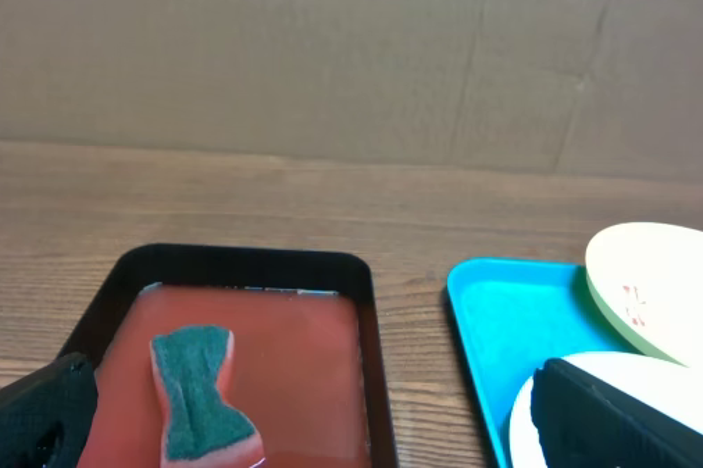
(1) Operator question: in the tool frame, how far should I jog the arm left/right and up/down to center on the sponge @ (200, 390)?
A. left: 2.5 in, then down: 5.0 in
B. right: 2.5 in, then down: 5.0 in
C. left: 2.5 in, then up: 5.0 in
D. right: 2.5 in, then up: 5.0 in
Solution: A
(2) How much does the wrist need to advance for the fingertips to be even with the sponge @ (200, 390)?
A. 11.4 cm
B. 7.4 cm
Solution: A
